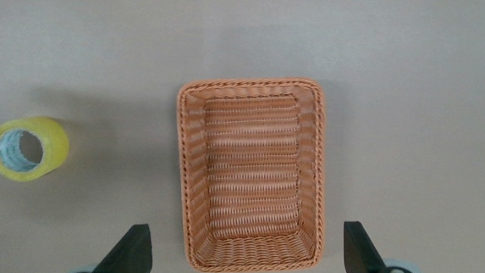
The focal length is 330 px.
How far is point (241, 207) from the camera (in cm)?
62.2
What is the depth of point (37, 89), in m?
0.60
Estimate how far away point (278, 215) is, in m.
0.63
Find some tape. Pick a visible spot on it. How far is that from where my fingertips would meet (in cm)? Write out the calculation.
Where the fingertips would meet: at (247, 228), depth ≈ 16.4 cm
Tape: at (49, 150), depth ≈ 55.3 cm
Ahead = object depth - fingertip depth = 55.3 - 16.4 = 38.9 cm
Right of the fingertips ≈ -36.4 cm
Down from the fingertips ≈ 1.1 cm
Total distance = √(ahead² + right² + down²) = √(38.9² + (-36.4)² + 1.1²) = 53.3 cm
